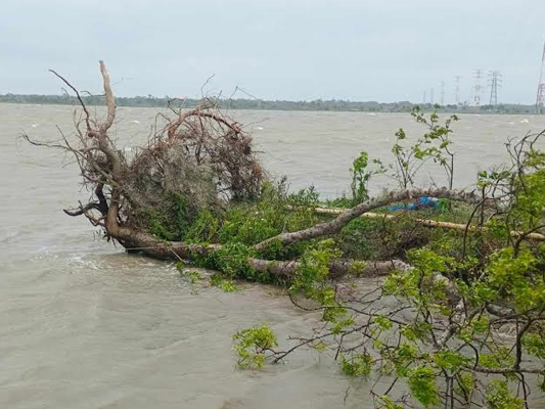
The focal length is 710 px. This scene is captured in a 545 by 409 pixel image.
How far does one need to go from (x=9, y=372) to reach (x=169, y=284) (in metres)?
2.86

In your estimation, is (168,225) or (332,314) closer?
(332,314)

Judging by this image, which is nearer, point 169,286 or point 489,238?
point 489,238

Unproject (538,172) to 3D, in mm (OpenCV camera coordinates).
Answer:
(1359, -165, 3573)

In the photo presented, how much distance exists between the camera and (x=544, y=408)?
497 centimetres

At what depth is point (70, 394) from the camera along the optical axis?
5.24 metres

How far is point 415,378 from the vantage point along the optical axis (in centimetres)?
400

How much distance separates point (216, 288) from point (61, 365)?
2644mm

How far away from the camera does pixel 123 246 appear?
33.4ft

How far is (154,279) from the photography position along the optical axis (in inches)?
338

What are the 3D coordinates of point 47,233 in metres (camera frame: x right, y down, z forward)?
(-3.73, 0.48, 12.02)

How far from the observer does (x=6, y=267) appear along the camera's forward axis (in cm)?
930

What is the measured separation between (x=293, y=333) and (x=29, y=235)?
6.60 metres

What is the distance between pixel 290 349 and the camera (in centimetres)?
604

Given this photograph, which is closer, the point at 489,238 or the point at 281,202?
the point at 489,238

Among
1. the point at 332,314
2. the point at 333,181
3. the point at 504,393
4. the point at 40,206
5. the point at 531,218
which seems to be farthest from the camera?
the point at 333,181

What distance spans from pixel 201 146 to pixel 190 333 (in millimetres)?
4282

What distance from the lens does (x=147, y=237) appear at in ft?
30.8

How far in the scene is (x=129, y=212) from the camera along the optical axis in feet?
31.8

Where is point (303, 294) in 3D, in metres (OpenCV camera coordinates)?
(0.34, 1.01, 7.95)

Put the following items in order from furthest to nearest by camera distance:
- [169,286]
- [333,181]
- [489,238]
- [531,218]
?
[333,181] > [169,286] > [489,238] > [531,218]

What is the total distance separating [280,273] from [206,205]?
1.93 metres

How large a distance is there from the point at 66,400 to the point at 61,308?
247 centimetres
